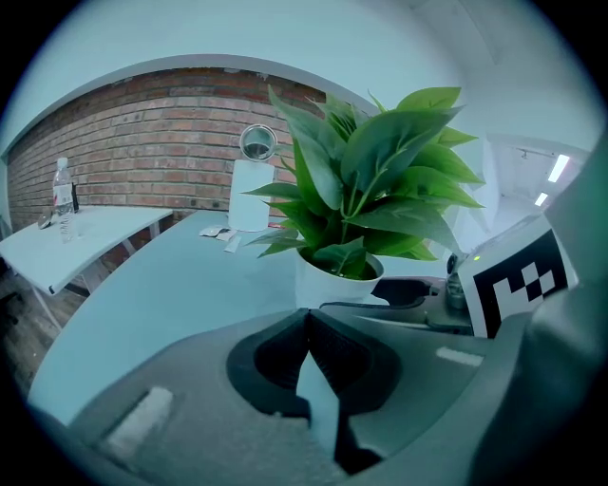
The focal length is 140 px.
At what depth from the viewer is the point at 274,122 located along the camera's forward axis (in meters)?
0.522

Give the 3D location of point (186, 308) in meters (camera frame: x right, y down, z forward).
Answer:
(-0.152, 0.087, 0.143)

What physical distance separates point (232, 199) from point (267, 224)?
0.471 ft

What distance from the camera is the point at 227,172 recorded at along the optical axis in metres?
0.546

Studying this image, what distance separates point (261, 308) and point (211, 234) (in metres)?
0.268

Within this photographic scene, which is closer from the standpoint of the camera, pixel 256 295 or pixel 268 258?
pixel 256 295

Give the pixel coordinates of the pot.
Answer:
(333,285)

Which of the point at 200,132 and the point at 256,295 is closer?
the point at 256,295

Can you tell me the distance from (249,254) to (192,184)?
509mm

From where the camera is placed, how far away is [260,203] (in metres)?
0.426

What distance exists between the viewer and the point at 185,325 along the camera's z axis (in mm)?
123

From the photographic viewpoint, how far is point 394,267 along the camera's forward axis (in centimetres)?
39.5

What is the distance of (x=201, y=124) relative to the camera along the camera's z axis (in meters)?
0.425

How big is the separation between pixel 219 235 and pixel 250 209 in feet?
0.394

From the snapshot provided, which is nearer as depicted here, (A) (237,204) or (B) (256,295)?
(B) (256,295)

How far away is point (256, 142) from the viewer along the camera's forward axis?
43.7 cm

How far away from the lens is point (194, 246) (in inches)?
11.01

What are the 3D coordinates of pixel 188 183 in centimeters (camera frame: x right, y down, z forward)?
(-51.2, -25.1, 50.3)
